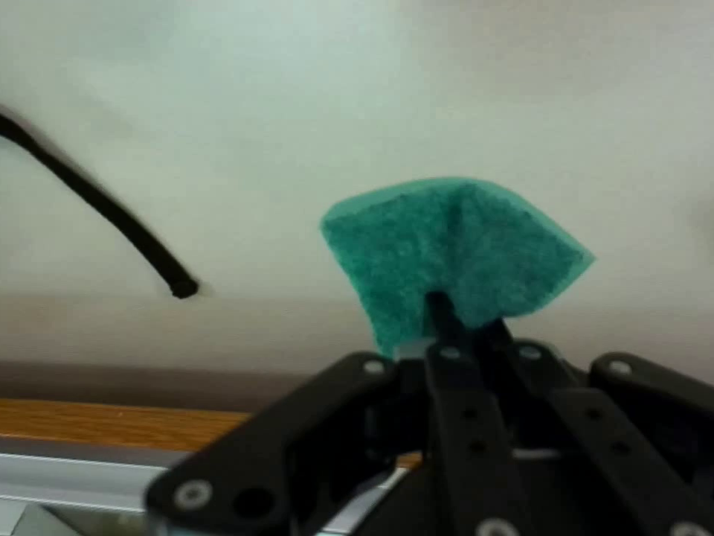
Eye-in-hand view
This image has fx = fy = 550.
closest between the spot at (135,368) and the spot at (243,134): spot at (243,134)
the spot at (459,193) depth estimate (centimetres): 15
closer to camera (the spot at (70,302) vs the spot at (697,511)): spot at (697,511)
